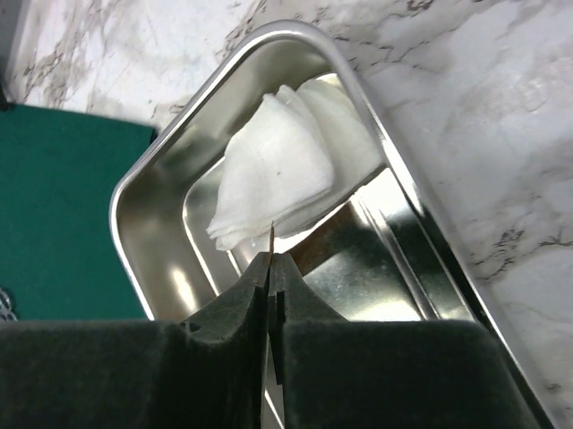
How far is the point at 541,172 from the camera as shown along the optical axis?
0.399ft

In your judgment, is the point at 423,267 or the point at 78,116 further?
the point at 78,116

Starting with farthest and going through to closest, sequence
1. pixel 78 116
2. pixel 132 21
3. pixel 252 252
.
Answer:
pixel 78 116
pixel 132 21
pixel 252 252

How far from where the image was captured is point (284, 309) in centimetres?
8.6

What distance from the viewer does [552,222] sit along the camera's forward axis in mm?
122

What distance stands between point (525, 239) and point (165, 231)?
18.5 centimetres

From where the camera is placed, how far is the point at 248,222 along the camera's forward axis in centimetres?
15.8

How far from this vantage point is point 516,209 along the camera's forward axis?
12.7 cm

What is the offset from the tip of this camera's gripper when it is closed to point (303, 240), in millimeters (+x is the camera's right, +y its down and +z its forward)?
(15, -6, 28)

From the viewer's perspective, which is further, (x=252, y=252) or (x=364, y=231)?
(x=252, y=252)

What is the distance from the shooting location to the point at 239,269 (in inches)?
8.19

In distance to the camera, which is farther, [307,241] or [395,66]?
[307,241]

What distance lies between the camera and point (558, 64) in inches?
4.50

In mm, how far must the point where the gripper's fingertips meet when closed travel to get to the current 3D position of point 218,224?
33

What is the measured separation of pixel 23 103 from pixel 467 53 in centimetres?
36.5

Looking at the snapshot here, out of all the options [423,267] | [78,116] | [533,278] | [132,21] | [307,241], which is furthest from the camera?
[78,116]

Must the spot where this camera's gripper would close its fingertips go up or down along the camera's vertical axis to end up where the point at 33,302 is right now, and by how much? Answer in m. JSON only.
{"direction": "down", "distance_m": 0.075}

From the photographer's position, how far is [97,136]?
26.1 cm

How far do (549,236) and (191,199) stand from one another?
18.1cm

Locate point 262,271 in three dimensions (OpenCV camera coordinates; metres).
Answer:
(-0.009, 0.019, 0.118)

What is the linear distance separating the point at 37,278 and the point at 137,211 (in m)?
0.25

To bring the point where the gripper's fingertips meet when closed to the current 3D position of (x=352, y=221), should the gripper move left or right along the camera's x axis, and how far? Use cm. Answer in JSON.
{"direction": "right", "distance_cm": 3.6}

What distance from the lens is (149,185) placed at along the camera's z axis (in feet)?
0.62

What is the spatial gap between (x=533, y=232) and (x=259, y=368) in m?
0.11

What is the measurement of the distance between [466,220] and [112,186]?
0.772 ft

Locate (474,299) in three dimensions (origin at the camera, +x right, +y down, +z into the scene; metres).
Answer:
(0.051, 0.023, 0.097)

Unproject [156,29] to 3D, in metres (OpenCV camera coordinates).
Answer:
(-0.080, -0.114, 0.212)
